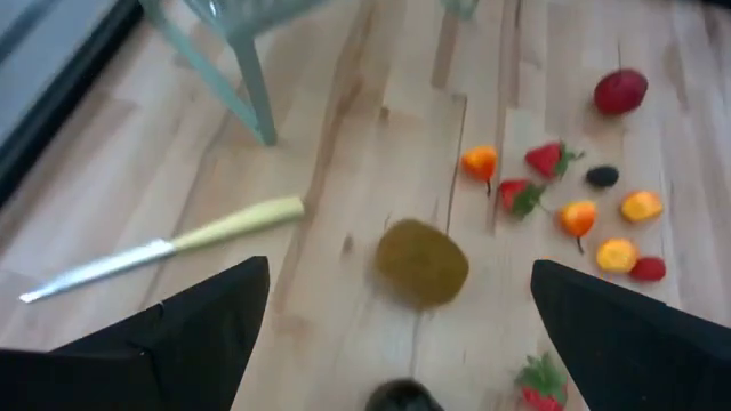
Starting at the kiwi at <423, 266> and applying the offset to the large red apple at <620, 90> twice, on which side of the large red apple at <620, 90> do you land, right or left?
right
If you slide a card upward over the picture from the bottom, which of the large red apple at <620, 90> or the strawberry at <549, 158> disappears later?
the large red apple
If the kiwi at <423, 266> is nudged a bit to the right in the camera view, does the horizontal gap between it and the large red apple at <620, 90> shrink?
yes
